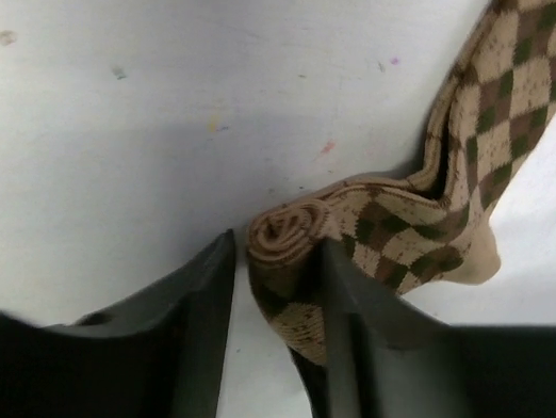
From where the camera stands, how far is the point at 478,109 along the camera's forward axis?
6.83 inches

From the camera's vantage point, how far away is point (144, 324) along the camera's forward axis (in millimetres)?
72

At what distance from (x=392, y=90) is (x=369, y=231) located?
0.191 feet

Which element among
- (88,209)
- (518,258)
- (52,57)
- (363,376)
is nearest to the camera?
(363,376)

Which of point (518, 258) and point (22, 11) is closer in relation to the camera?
point (22, 11)

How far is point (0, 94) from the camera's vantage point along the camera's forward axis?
0.106 m

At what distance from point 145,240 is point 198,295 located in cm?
5.9

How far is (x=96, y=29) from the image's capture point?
4.27 inches

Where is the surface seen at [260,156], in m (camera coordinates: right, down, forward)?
(-0.006, -0.019, 0.148)

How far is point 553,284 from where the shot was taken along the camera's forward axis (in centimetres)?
31.4

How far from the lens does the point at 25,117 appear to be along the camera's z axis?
0.111 metres

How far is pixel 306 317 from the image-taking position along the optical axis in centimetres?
15.7

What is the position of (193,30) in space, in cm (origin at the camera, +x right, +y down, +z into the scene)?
(-2.4, -5.1, 11.9)

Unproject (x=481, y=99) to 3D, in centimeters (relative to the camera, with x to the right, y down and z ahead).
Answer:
(8.7, -4.7, 17.3)

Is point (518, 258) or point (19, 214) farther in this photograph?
point (518, 258)

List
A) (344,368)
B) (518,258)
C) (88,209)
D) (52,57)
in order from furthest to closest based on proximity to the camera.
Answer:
1. (518,258)
2. (88,209)
3. (52,57)
4. (344,368)

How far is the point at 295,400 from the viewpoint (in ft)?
0.738

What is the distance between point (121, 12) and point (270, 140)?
0.199 ft

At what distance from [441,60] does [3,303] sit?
0.179 meters

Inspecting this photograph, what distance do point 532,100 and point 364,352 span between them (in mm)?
178

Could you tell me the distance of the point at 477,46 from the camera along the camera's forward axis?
165 millimetres

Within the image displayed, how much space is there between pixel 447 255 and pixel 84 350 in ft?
0.599

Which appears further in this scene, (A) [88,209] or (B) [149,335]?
(A) [88,209]
